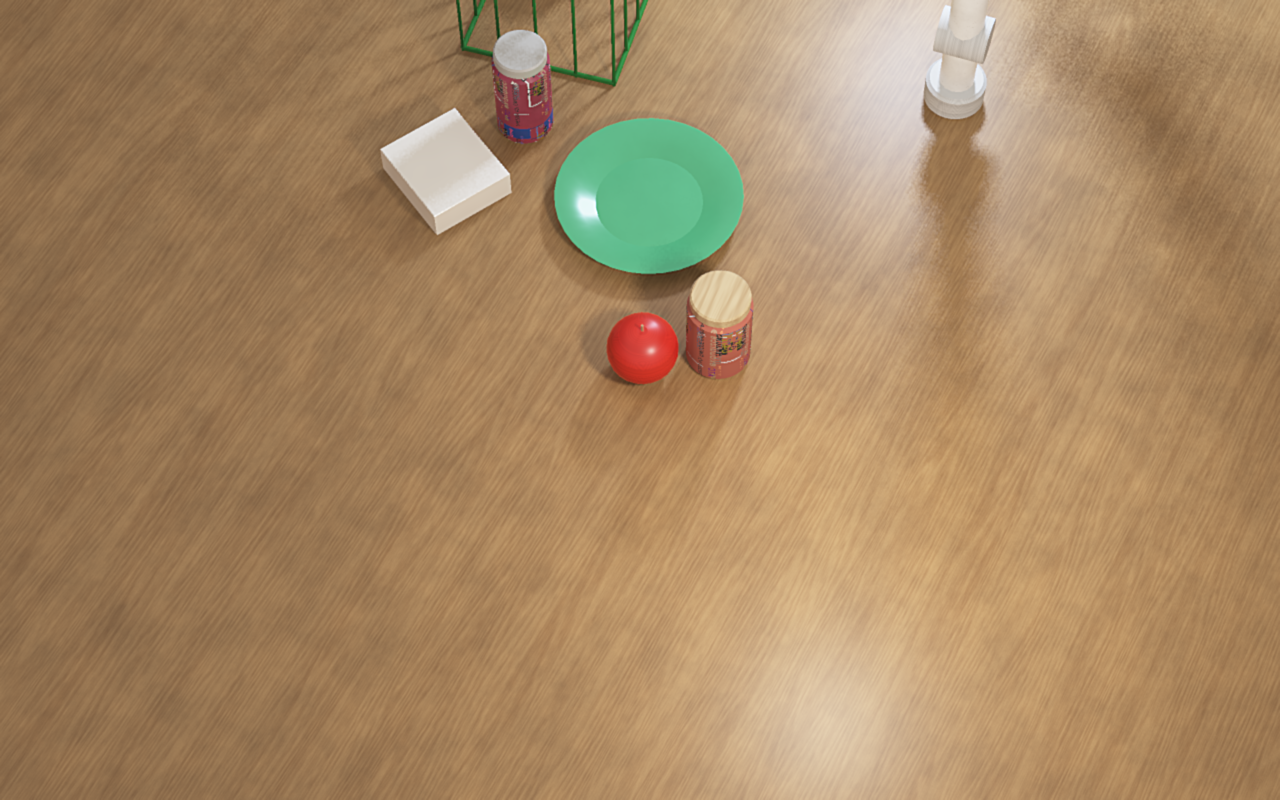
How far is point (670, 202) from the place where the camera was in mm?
2591

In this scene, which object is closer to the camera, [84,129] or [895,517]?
[895,517]

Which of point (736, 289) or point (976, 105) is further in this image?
point (976, 105)

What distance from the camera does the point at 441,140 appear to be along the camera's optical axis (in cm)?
259.5

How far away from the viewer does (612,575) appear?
236.5cm

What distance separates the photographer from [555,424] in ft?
8.051

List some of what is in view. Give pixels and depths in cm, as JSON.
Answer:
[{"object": "box", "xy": [446, 171], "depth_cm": 257.3}, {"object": "plate", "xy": [649, 195], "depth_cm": 259.5}]

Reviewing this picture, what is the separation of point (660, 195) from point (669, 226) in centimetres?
4.3

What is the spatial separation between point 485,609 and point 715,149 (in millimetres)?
606

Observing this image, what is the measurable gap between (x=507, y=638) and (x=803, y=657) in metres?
0.295

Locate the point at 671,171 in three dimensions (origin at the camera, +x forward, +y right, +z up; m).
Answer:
(2.612, 0.035, 0.255)

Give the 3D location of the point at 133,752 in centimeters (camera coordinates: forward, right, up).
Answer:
(227.3, -49.2, -34.3)

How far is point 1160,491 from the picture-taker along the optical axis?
2410 millimetres

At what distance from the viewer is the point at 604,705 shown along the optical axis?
229.5 centimetres

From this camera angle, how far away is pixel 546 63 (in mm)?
2548

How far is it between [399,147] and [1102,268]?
783 millimetres

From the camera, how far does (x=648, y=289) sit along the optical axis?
8.327ft
